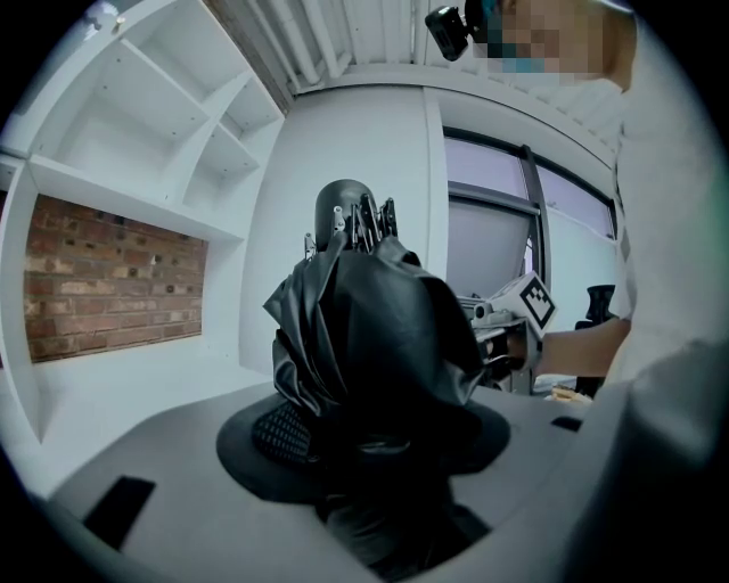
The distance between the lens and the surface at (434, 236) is 822 millimeters.
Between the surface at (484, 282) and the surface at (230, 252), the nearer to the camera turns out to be the surface at (230, 252).
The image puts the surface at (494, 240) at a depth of 1163 millimeters.
